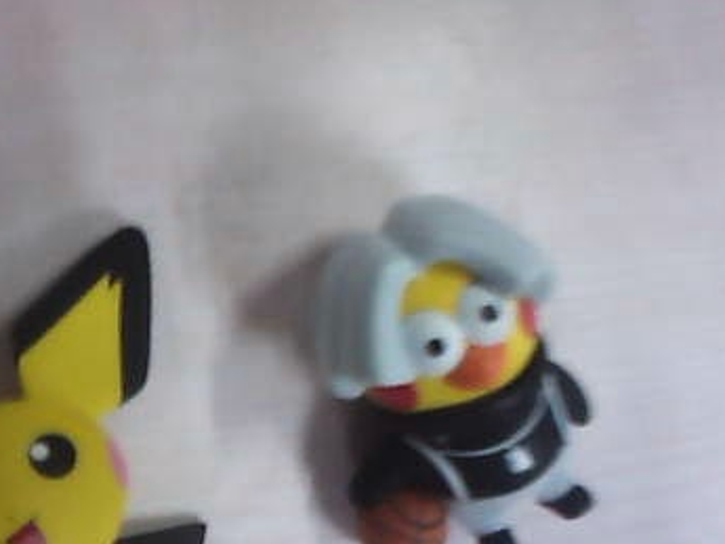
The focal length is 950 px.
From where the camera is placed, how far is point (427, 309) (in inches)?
5.76

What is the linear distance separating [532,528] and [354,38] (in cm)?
10.0

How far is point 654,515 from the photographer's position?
7.80 inches

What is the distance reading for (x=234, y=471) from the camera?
0.17 m

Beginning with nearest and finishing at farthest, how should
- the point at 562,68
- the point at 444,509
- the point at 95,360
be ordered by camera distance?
the point at 95,360
the point at 444,509
the point at 562,68

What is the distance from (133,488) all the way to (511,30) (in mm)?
116

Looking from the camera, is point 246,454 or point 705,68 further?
point 705,68

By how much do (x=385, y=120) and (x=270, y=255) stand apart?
3.6cm

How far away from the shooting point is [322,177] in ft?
0.58

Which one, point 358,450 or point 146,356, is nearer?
point 146,356

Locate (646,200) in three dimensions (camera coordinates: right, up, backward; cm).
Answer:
(5.9, 1.5, -20.5)

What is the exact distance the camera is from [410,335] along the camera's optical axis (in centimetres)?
14.6

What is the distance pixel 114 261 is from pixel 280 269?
1.26 inches

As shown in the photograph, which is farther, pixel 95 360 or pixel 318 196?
pixel 318 196

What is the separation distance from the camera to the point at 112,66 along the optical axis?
16.3 centimetres

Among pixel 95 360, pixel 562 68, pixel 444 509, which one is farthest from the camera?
pixel 562 68

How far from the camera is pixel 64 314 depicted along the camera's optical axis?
145mm

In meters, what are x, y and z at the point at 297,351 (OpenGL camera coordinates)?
(-0.012, -0.014, -0.171)

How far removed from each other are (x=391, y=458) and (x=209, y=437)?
0.03 metres

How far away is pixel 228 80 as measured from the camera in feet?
0.56

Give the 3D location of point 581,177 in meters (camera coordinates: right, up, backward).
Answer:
(0.045, 0.020, -0.199)

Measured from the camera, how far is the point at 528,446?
6.18 inches

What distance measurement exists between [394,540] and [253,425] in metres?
0.03
